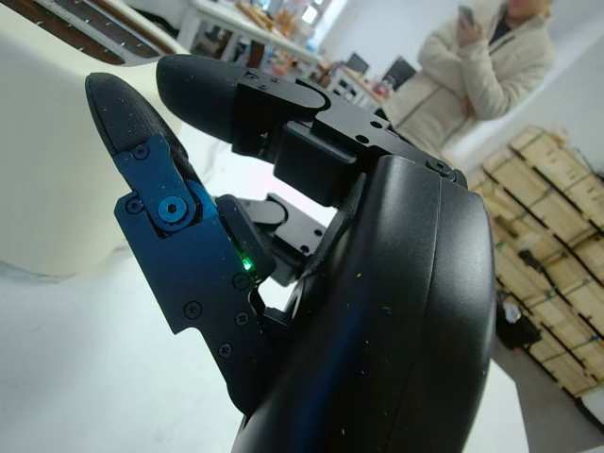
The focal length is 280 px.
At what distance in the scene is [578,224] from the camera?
1769mm

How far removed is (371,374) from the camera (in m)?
0.051

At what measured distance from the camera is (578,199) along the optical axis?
1752 mm

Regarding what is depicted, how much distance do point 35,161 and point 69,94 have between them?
0.143 feet

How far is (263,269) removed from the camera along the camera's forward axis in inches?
2.78

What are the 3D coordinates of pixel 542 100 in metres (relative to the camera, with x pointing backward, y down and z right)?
(-1.938, -0.844, 1.747)

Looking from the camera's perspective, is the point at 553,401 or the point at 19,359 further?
the point at 553,401

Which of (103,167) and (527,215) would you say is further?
(527,215)

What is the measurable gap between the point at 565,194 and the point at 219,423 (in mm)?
2435

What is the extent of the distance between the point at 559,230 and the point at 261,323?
249.9 centimetres

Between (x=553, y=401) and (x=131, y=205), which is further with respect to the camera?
(x=553, y=401)

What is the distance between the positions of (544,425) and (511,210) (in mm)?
1300

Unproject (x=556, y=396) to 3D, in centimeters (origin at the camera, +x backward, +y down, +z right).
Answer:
(-176.2, 113.6, 171.1)

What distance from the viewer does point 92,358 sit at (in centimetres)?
18.8

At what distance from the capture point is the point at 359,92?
8.097 ft

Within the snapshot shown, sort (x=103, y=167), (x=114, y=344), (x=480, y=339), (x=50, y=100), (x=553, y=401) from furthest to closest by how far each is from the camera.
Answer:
(x=553, y=401) > (x=114, y=344) > (x=103, y=167) > (x=50, y=100) > (x=480, y=339)

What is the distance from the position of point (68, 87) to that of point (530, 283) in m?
2.498

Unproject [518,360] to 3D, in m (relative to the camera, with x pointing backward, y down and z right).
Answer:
(-1.849, 0.920, 1.503)

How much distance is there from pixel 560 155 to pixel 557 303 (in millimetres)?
960

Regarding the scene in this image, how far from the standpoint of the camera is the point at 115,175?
163 mm

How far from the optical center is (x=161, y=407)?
0.193 m

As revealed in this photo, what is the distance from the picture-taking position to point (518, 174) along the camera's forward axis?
1.945 m

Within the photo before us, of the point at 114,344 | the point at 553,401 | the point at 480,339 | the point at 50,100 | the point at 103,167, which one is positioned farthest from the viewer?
the point at 553,401
